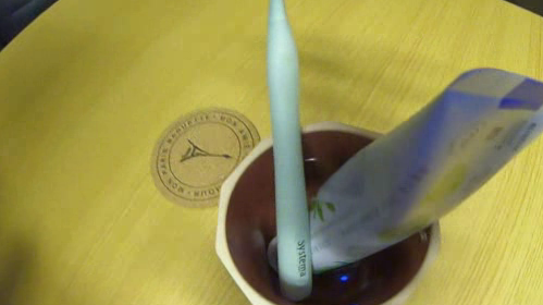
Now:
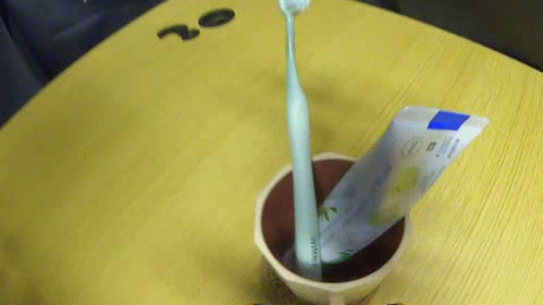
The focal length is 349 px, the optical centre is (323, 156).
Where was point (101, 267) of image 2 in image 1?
[28, 191]
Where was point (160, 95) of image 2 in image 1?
[90, 41]
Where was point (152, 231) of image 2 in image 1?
[69, 152]
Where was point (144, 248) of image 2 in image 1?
[61, 168]
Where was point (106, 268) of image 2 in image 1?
[31, 191]
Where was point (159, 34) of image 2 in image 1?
out of view
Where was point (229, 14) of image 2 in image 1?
out of view
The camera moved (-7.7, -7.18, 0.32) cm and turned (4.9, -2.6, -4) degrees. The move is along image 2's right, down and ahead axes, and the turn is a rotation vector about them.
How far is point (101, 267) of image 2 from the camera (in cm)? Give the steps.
Same point in image 1: (28, 191)
Lens distortion: too large to triangulate
Estimated depth ≈ 25.1 cm
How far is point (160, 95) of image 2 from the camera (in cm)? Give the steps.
Same point in image 1: (90, 41)
Lens distortion: too large to triangulate
Estimated depth ≈ 37.2 cm
